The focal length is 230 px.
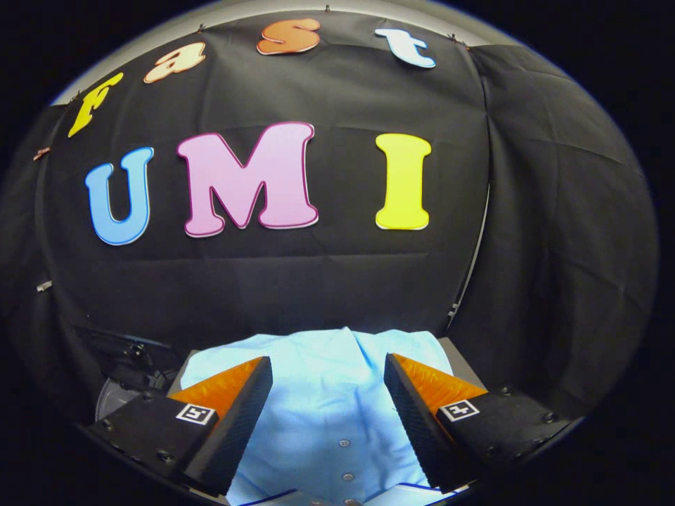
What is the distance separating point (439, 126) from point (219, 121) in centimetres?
60.5

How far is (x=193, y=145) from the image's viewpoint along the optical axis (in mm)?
450

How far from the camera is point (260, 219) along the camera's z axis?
554mm

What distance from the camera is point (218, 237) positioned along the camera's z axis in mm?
547

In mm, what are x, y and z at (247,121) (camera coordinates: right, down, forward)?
(-221, -386, 459)

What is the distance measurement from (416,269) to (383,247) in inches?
5.66

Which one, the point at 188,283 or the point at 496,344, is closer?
the point at 188,283

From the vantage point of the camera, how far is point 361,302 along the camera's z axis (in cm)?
67.7

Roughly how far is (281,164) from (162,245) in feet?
1.385

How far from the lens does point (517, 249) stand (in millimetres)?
576

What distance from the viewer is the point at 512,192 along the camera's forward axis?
0.562m

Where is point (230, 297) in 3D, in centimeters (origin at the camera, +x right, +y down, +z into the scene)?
(-30.6, 14.5, 60.2)

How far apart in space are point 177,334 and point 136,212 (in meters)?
0.484

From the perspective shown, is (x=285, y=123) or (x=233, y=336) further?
(x=233, y=336)

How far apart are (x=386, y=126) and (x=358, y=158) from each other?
0.451 ft

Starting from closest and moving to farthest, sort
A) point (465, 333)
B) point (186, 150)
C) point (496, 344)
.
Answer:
point (186, 150), point (496, 344), point (465, 333)

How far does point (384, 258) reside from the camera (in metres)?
0.643

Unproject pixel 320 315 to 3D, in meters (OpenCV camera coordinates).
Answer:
(-0.051, 0.216, 0.667)

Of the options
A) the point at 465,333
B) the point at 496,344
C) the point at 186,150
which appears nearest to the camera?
the point at 186,150

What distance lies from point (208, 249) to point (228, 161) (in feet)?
0.887

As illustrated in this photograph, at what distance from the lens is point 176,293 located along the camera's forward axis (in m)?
0.566

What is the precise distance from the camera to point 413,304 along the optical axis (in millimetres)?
719

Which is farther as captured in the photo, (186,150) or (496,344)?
(496,344)
